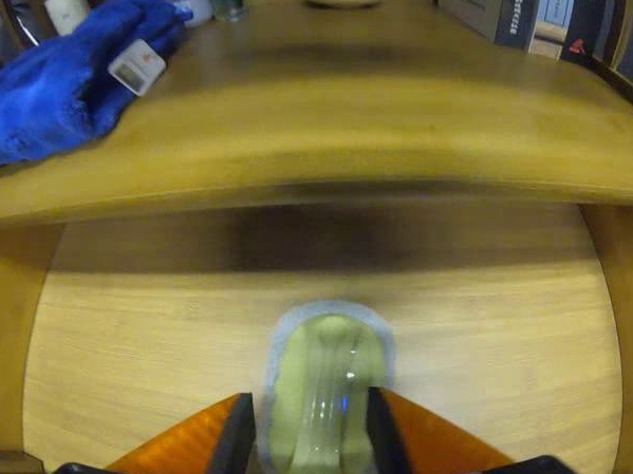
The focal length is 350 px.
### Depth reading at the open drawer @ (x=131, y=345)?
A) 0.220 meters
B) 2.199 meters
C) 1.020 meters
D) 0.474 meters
A)

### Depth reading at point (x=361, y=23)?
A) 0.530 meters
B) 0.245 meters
B)

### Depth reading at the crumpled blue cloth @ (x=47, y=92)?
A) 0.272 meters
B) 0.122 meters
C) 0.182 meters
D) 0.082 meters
B)

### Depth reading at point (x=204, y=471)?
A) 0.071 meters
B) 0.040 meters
A)

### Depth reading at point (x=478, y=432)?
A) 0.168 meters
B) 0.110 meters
A)

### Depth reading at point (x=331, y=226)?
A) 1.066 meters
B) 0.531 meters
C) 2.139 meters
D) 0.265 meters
D)

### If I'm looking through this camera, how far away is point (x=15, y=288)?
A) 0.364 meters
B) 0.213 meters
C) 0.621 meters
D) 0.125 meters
B)

